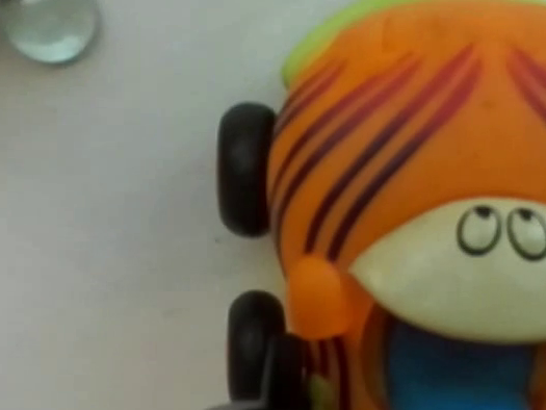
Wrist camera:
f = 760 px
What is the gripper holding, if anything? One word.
Nothing
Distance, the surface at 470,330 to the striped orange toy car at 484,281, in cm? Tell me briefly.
Best guess: 0.8 centimetres.
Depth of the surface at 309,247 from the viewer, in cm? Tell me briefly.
Looks like 13.4 centimetres.
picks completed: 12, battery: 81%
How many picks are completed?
12 picks have been completed.
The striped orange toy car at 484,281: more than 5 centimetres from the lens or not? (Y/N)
Y
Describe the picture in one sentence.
An orange toy car with dark stripes, black wheels and cartoon eyes sits on a pale surface, with a clear, rounded glassy object near the top left corner.
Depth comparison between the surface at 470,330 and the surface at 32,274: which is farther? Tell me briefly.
That would be the surface at 32,274.
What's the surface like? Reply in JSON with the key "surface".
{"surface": "plain, light grey or off-white"}
